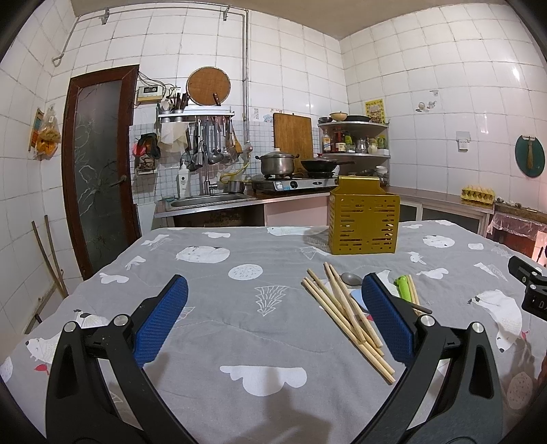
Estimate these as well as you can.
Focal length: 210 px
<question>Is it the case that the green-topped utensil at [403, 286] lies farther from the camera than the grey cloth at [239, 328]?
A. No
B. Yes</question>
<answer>B. Yes</answer>
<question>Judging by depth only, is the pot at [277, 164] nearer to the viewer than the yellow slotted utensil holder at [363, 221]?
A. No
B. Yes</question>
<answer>A. No</answer>
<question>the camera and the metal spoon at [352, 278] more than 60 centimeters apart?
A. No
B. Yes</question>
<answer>A. No</answer>
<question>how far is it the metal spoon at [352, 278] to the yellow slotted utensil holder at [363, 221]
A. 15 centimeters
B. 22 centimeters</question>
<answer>A. 15 centimeters</answer>
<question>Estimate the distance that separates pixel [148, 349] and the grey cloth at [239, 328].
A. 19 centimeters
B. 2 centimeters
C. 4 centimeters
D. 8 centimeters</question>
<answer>A. 19 centimeters</answer>
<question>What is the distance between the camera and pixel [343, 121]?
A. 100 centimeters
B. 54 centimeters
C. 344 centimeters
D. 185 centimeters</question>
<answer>D. 185 centimeters</answer>
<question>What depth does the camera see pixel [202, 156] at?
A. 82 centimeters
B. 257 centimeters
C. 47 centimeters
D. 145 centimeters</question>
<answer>D. 145 centimeters</answer>
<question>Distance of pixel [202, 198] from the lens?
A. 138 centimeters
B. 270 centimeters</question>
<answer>A. 138 centimeters</answer>
